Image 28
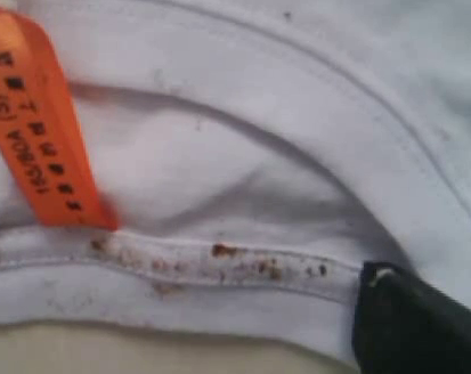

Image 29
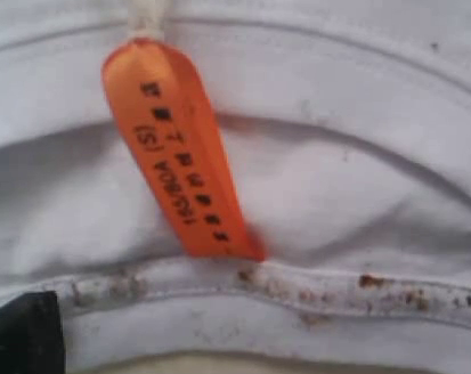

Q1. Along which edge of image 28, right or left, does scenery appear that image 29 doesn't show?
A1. right

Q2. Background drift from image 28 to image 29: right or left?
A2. right

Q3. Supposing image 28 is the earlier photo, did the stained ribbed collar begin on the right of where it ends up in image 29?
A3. no

